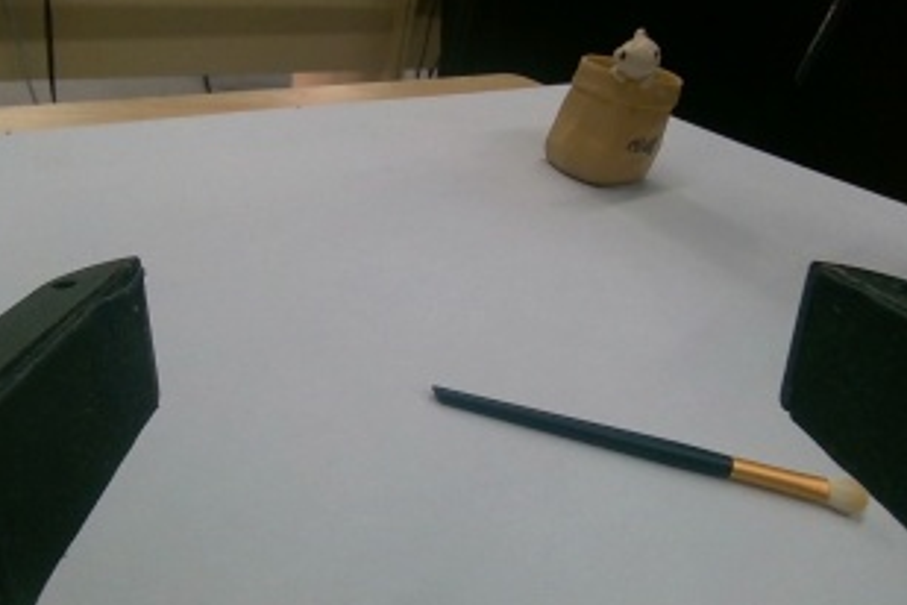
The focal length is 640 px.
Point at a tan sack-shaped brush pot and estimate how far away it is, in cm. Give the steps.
Pixel: (606, 130)
Edge pixels: (586, 180), (639, 62)
Size in pixels = sqrt((639 - 586)**2 + (180 - 62)**2) = 129 px
True size ~ 8.4 cm
Distance = focal length * true size / size in pixels = 640 * 8.4 / 129 = 41.7 cm
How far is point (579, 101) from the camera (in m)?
0.446
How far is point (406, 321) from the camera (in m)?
0.277
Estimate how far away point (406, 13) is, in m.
1.954
